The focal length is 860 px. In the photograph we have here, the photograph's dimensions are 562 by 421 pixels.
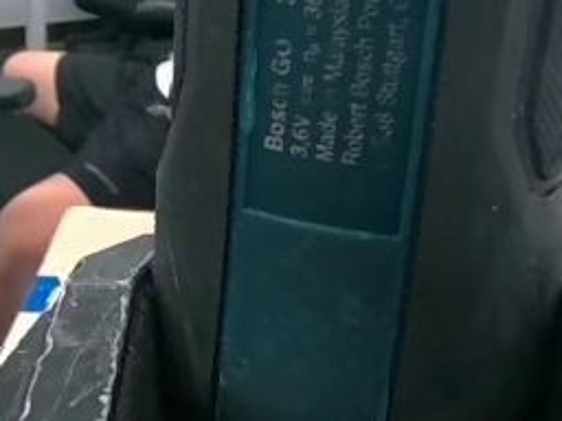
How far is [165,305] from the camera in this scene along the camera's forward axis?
0.076 metres

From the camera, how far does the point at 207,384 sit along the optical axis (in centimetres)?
7.5

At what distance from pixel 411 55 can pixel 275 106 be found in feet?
0.035

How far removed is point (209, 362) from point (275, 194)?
0.055 feet

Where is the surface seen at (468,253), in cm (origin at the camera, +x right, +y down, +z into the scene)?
(1.4, 0.3, 6.6)

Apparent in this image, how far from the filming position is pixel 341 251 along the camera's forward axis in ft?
0.217

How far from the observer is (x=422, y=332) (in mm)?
68

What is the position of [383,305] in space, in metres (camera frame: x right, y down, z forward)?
(0.008, 0.007, 0.067)

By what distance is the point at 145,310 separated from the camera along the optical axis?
0.078 meters

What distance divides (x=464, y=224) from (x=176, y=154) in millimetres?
23

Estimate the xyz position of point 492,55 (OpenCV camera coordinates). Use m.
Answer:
(0.015, -0.011, 0.061)

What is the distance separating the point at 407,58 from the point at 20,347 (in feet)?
0.126

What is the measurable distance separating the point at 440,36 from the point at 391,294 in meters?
0.020

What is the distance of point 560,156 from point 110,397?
3.8 centimetres

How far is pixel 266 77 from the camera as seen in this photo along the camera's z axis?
0.063 meters

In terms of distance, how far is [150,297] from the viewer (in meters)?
0.080

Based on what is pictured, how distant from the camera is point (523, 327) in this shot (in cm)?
7.3

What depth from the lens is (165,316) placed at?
3.01 inches
